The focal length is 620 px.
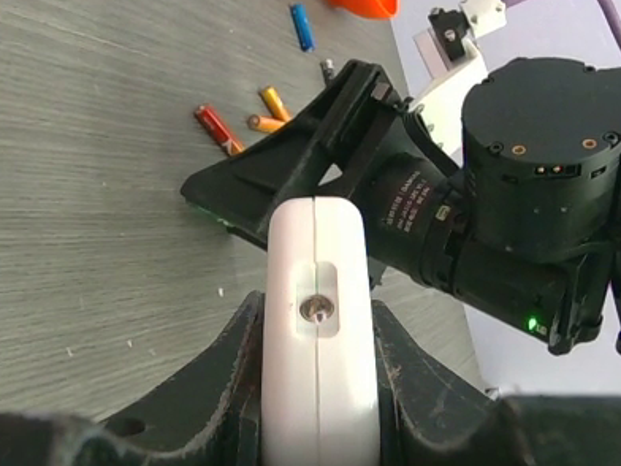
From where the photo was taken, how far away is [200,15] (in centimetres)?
42.4

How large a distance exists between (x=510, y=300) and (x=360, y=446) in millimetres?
191

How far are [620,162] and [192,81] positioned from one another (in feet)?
0.886

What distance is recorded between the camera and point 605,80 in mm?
209

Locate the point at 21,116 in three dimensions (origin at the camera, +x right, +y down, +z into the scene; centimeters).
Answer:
(-12.5, -5.1, 27.3)

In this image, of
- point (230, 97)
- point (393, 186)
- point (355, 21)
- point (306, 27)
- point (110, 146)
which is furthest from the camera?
point (355, 21)

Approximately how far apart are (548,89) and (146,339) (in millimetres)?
212

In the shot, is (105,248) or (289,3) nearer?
(105,248)

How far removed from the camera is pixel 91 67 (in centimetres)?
31.8

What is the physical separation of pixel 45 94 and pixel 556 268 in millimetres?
238

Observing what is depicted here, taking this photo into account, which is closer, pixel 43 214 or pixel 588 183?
pixel 588 183

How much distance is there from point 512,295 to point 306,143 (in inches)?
4.77

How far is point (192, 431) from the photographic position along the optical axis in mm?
76

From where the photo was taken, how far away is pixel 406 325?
61.8 centimetres

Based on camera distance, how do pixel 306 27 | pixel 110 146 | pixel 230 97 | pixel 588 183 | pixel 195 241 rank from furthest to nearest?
pixel 306 27 > pixel 230 97 > pixel 195 241 > pixel 110 146 > pixel 588 183

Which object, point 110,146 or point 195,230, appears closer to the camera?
point 110,146

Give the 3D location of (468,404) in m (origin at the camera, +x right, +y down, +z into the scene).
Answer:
(0.021, 0.023, 0.084)

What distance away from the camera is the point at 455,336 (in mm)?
761

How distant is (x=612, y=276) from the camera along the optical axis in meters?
0.257

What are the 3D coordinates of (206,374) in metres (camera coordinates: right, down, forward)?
(-0.016, 0.023, 0.100)

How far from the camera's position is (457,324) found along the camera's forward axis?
30.47 inches

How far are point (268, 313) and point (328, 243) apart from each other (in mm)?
16

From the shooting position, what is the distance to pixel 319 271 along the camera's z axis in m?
0.101
